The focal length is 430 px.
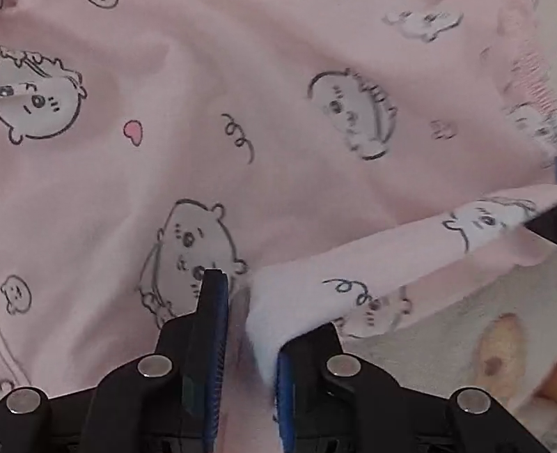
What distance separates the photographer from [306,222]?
143 millimetres

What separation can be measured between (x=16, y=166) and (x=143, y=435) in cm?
8.9

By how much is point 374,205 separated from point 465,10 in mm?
117

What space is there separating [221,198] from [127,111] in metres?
0.039

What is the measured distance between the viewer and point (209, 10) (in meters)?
0.132

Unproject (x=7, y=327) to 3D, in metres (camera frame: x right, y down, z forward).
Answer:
(-0.082, 0.034, 0.111)

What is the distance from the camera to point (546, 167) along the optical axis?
0.632ft

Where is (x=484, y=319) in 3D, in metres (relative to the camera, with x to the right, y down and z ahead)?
(0.103, 0.049, 0.195)

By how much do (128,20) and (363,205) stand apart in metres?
0.104

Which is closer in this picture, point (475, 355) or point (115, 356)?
point (115, 356)

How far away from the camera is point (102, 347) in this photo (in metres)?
0.116

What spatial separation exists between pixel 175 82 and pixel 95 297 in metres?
0.070

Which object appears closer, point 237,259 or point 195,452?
point 195,452

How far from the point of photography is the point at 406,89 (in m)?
0.160

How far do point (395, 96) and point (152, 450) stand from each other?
146mm

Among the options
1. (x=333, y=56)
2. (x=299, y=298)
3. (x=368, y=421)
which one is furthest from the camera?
(x=333, y=56)

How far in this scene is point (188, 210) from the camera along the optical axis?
0.127 metres

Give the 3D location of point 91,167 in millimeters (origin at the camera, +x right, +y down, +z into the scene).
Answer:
(-55, -16, 117)

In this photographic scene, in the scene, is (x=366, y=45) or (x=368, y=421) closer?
(x=368, y=421)

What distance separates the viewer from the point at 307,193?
0.143 m

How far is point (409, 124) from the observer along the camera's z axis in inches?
6.36

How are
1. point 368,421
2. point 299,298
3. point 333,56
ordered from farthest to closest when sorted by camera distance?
point 333,56
point 299,298
point 368,421

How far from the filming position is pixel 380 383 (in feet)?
0.248
